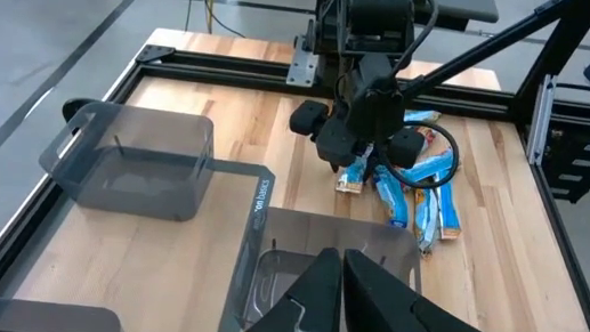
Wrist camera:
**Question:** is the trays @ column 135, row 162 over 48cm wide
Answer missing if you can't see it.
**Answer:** no

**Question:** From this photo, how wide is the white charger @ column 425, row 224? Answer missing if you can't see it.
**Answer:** missing

